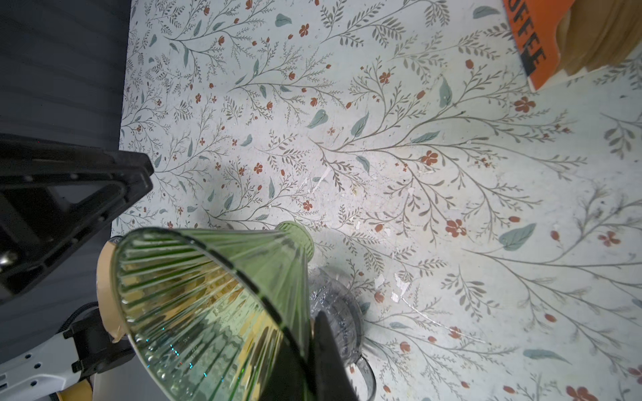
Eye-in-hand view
<question>Kindly provide the distance between the surface at (x=430, y=299) and the surface at (x=524, y=269). Tell me briefly.</question>
<answer>9.1 cm</answer>
<question>Can you tell how far the surface at (x=116, y=259) is from the camera? Answer in a sentence.</question>
<answer>It's about 8.4 cm away.</answer>
<question>camera to the surface at (x=430, y=299) distance pls
Tell me briefly.</question>
<answer>25.2 cm.</answer>
<question>Depth of the surface at (x=296, y=111) from the viewer? Tell me briefly.</question>
<answer>About 33.1 cm.</answer>
<question>The surface at (x=269, y=170) is how far from the camera? Answer in a sentence.</question>
<answer>The surface at (x=269, y=170) sits about 35.4 cm away.</answer>
